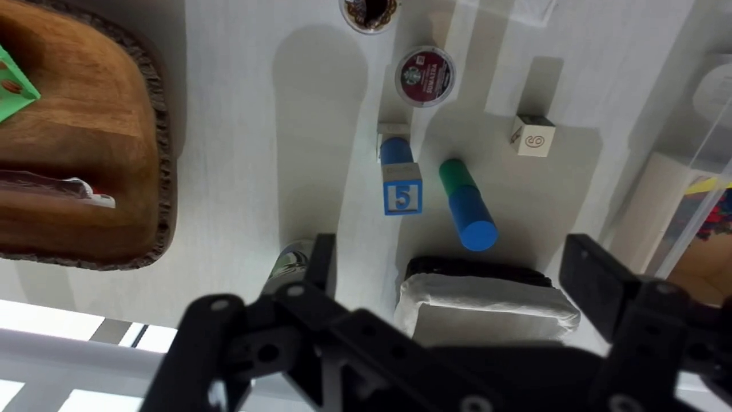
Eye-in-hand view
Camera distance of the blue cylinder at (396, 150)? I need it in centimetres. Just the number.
35.8
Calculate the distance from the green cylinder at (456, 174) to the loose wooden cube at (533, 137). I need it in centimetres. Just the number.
7.7
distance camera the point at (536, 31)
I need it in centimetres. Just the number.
36.6
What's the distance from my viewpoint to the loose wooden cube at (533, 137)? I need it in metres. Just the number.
0.384
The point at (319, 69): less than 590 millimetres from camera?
yes
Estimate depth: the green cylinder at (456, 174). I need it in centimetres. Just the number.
39.7
